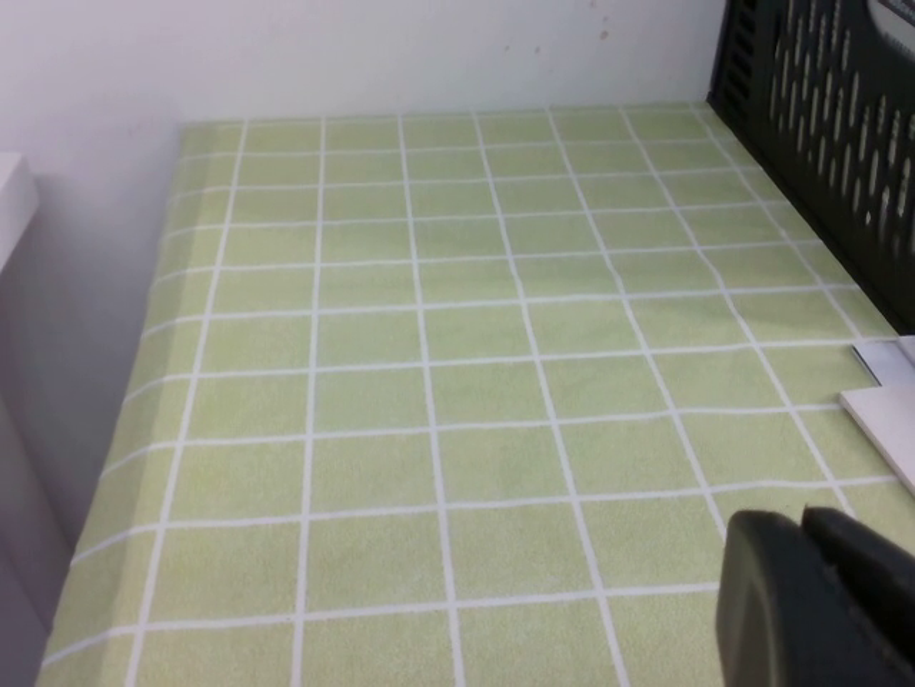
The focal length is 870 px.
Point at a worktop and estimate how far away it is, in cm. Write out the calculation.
Location: (429, 358)
Endpoints: (126, 397), (829, 397)
Size in the image = 829 − 126 = 703 px
True size ≈ 28.1 cm
Depth = focal length × true size ÷ size in the image = 870 × 28.1 ÷ 703 = 34.8 cm
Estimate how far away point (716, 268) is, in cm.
42.1
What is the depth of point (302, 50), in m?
0.525
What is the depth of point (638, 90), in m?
0.571
